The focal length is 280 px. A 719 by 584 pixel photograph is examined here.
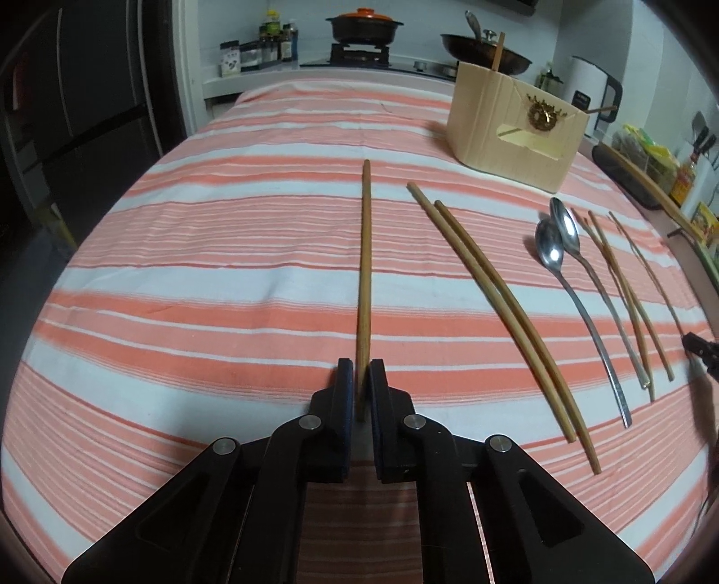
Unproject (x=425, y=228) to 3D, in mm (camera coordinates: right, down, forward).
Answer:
(52, -51, 200)

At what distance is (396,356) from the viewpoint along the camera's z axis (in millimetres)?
135

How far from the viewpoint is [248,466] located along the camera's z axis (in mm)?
62

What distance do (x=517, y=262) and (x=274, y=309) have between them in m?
0.175

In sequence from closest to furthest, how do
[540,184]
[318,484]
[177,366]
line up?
1. [318,484]
2. [177,366]
3. [540,184]

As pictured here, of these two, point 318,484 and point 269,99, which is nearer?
point 318,484

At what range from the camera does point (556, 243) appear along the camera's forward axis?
18.1cm

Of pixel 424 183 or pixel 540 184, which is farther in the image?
pixel 540 184

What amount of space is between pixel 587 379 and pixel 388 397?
0.469 feet

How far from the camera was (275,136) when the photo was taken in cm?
30.2

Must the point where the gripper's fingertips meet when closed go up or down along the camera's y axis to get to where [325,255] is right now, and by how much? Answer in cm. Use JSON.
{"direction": "up", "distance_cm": 6.1}

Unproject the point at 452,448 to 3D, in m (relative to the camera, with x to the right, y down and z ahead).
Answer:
(0.026, 0.041, 0.065)

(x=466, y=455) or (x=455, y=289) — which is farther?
(x=455, y=289)

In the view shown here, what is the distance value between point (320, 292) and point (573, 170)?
1.784 ft

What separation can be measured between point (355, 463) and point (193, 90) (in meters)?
0.817

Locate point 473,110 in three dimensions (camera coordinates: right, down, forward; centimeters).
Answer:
(13.0, -20.7, 23.8)

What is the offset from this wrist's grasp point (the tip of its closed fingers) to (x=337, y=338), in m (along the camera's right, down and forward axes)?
(-0.009, -0.014, 0.008)

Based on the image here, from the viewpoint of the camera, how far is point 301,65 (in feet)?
1.826

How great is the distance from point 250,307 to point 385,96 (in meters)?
0.566

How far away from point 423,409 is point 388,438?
0.167ft

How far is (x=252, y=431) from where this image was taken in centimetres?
10.6

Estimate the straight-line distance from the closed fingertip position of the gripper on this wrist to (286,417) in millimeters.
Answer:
40

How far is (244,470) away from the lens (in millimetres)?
61

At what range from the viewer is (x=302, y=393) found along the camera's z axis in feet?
0.392

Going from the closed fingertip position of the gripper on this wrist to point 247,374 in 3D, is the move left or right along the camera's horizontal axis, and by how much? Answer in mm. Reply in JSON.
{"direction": "left", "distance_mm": 52}

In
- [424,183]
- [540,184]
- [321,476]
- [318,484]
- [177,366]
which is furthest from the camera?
[540,184]

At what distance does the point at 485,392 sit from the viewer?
124mm
